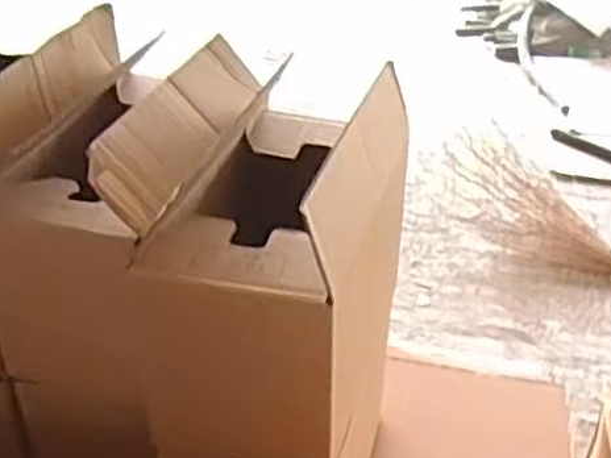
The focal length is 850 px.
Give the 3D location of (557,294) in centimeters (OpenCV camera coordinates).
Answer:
(73.9, 19.1, 244.8)

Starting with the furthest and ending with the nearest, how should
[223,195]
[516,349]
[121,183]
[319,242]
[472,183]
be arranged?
[472,183] > [516,349] > [223,195] > [121,183] > [319,242]

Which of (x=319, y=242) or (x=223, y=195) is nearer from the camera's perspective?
(x=319, y=242)

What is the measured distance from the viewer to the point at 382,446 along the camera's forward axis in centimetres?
82.6

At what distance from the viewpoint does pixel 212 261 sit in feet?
1.79

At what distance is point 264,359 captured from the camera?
0.56 m

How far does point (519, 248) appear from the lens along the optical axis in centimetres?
263.6

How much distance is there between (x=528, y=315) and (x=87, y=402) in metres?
1.88

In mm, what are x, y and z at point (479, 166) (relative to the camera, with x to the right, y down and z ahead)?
(568, -204, 2731)

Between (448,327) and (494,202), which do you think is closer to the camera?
(448,327)

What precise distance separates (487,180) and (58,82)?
217.9cm

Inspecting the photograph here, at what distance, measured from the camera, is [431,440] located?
2.731 feet

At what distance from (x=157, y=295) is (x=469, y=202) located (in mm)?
2228

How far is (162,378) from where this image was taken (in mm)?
595

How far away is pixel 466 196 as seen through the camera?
2.70 m

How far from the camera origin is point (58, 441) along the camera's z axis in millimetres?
704

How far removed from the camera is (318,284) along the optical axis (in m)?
0.51

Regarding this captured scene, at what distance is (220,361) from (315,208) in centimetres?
14.3

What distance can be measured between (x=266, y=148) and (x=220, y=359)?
17.6 centimetres

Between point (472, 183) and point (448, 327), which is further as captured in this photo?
point (472, 183)

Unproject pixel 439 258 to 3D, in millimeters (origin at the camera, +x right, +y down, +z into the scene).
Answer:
(413, 92, 2604)

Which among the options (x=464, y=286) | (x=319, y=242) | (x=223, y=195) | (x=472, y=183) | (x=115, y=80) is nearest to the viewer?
(x=319, y=242)

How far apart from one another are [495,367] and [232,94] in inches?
17.85
